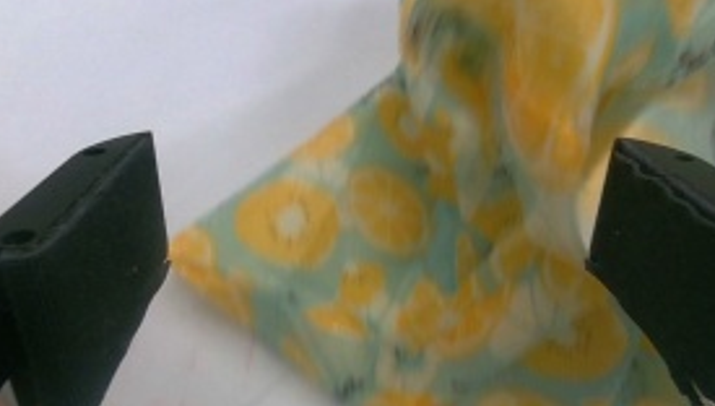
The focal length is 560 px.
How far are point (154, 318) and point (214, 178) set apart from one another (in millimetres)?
79

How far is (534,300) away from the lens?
8.71 inches

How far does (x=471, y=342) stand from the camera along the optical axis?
0.740ft

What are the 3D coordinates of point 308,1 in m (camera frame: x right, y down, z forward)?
(-0.034, -0.139, 0.391)

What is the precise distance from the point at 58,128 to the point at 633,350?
0.935 ft

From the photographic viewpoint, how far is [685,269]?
8.0 cm

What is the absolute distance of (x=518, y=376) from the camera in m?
0.23

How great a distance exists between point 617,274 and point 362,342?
14.1 cm

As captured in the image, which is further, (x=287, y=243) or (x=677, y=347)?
(x=287, y=243)

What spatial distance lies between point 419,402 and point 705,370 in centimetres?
15.8

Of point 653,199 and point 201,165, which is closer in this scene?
point 653,199

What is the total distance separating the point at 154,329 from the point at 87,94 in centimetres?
14.3

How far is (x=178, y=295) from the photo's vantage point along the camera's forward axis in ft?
0.78

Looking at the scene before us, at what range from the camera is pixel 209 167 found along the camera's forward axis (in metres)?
0.28

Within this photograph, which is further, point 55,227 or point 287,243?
point 287,243

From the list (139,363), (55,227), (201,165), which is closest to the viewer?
(55,227)

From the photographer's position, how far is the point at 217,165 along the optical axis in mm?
285

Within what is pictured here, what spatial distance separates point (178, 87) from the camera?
0.32 m

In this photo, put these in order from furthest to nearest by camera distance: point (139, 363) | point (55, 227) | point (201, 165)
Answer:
point (201, 165) > point (139, 363) > point (55, 227)

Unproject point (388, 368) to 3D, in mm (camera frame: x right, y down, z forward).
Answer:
(12, 66, 224)

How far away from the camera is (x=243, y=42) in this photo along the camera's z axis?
35.0 centimetres

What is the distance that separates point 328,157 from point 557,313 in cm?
12.0

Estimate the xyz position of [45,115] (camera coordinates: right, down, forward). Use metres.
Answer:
(-0.159, -0.044, 0.282)
